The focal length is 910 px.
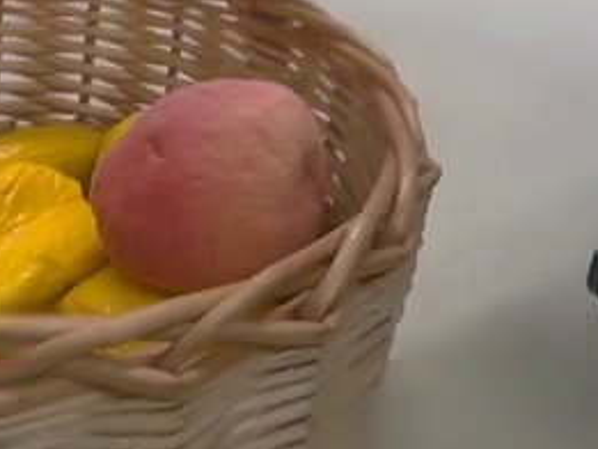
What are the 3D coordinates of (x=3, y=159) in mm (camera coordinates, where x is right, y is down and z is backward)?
(-89, -20, -265)

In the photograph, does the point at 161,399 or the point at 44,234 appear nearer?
the point at 161,399

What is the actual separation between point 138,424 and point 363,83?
117 mm

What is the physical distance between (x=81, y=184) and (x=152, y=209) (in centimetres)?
6.3

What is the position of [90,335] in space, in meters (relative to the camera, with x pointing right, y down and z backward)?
(-0.034, 0.018, -0.147)

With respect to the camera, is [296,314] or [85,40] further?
[85,40]

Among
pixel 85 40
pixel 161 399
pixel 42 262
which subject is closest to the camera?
pixel 161 399

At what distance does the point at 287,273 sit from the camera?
0.162m

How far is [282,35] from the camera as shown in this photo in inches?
10.92

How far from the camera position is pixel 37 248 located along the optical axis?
0.778 feet

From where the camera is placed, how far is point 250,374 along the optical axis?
167mm

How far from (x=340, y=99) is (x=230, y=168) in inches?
1.72

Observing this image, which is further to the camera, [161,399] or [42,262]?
[42,262]

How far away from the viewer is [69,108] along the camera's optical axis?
314mm

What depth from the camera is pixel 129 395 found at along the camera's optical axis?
155 millimetres

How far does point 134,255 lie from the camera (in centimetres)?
23.4

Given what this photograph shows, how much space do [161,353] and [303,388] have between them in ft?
0.116

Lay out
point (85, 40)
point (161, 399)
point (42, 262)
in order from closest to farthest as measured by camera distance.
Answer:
point (161, 399) → point (42, 262) → point (85, 40)

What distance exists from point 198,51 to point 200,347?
0.563 ft

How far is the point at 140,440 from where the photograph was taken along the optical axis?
16.2 centimetres

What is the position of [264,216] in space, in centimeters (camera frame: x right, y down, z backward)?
(-0.9, -0.2, -22.3)

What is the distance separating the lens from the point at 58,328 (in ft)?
0.481
